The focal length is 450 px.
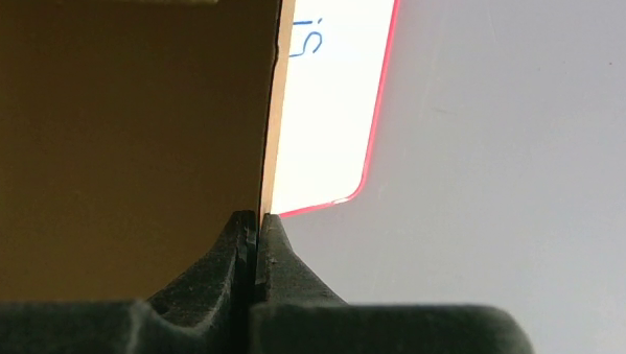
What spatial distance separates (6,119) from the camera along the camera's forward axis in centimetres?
19.0

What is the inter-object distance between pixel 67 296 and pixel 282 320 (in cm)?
21.1

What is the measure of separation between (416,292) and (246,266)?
53.6 cm

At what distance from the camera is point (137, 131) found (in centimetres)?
17.8

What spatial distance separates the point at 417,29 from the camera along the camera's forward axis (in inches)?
18.94

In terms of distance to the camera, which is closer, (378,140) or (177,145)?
(177,145)

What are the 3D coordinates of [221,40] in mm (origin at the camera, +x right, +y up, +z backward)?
(-32, 48, -156)

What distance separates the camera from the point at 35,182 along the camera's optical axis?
19.5cm

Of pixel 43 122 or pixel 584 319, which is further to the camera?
pixel 584 319

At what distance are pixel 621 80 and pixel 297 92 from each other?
306mm

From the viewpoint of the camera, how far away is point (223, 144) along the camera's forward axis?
0.17 meters

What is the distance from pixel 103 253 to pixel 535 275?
49.2cm

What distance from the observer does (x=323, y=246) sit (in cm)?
59.9

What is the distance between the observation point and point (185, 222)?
180mm

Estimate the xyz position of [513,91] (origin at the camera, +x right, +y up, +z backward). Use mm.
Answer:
(205, 88, -479)

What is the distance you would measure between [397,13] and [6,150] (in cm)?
39.7

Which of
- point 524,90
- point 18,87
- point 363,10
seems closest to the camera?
point 18,87

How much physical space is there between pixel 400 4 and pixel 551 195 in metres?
0.26

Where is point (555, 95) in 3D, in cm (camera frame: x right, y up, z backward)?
(24.0, 8.2, -46.8)

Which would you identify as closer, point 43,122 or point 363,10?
point 43,122

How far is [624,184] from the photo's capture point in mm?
476

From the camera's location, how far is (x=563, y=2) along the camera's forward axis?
17.32 inches

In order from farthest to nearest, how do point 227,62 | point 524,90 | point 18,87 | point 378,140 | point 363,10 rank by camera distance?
point 378,140 > point 524,90 > point 363,10 > point 18,87 > point 227,62
